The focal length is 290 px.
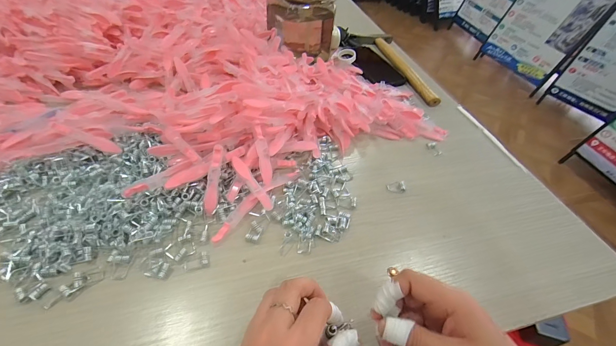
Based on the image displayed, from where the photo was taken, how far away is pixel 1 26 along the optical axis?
44.4cm

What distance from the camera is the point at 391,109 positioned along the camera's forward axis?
0.451 metres

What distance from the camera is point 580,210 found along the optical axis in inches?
57.33

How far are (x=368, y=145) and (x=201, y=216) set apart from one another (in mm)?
255

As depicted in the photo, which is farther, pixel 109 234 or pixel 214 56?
pixel 214 56

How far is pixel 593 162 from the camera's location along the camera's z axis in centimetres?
139.4

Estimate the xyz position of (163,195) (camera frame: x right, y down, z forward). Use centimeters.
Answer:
(-16.1, 2.5, 32.2)

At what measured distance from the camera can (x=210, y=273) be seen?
0.928 ft

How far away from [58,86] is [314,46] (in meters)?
0.470

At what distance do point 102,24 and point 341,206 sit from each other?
491 mm

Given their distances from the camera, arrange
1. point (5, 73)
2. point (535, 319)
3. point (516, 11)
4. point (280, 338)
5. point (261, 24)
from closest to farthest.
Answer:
point (280, 338), point (535, 319), point (5, 73), point (261, 24), point (516, 11)

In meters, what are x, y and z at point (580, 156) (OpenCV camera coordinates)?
(1.374, -0.083, 1.458)

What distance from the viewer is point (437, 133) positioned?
453mm

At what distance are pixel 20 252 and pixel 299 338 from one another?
0.282m

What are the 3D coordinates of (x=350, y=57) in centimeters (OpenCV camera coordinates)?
(8.8, -23.8, 59.5)

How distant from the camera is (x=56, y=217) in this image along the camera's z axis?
29.5 cm

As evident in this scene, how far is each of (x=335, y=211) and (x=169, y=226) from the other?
7.22 inches

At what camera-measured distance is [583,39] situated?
1763 mm

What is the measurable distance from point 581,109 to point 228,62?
2.241 meters

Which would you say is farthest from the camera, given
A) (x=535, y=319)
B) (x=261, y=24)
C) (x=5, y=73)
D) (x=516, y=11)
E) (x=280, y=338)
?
(x=516, y=11)

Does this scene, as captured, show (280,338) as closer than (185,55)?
Yes

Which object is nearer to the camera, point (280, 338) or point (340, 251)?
point (280, 338)

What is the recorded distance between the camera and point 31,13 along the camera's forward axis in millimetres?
461
